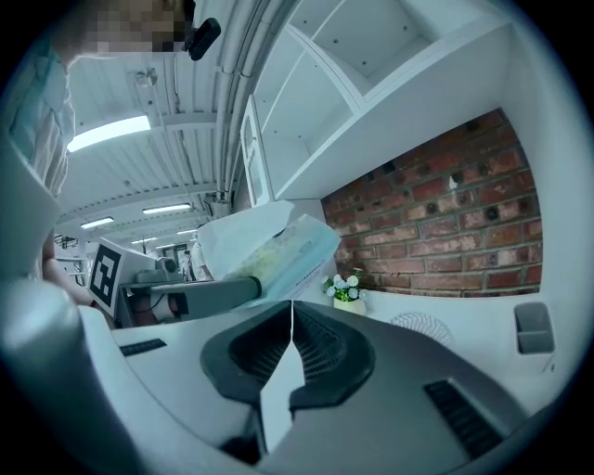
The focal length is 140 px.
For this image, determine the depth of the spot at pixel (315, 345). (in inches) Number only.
3.2

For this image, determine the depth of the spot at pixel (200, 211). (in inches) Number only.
134.1

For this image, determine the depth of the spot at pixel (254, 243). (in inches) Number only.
5.8

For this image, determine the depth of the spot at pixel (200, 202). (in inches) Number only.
127.5

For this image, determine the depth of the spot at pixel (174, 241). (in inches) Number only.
126.4

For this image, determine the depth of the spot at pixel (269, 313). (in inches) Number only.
3.5

